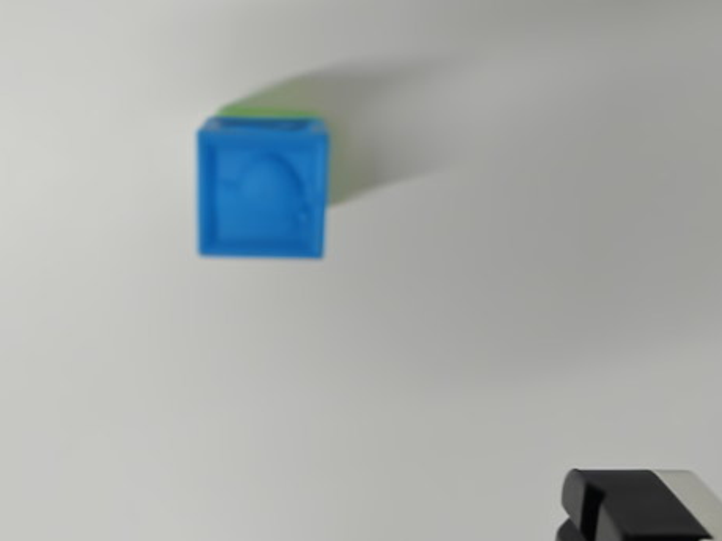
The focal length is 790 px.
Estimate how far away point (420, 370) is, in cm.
46.0
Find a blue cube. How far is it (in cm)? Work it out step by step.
Position in the image: (265, 167)
Edges: (198, 187), (326, 187)
Size in the image = 326 - 198 = 128 px
Real size ≈ 5.3 cm
Distance from the camera = focal length · real size / size in the image = 790 · 5.3 / 128 = 32.7 cm
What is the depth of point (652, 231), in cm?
43.4
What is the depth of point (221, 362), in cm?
46.0
